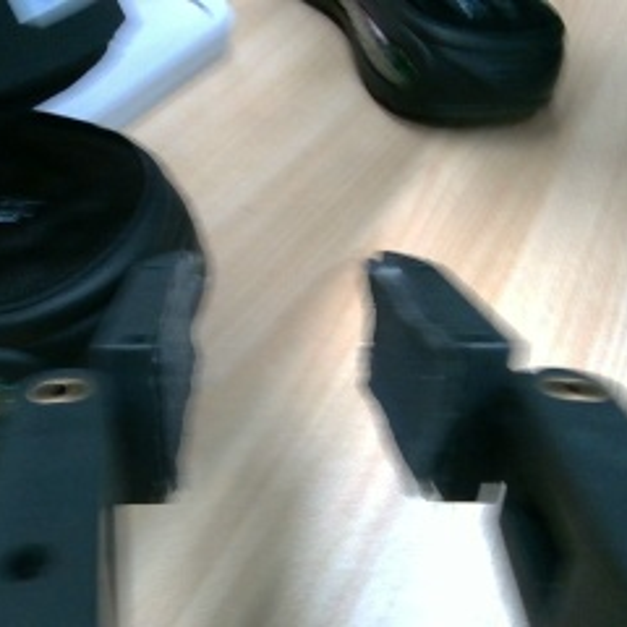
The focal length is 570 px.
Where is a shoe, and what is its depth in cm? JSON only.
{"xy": [458, 58], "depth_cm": 19.3}
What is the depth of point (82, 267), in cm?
9.0
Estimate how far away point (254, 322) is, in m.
0.151
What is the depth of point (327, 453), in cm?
13.1
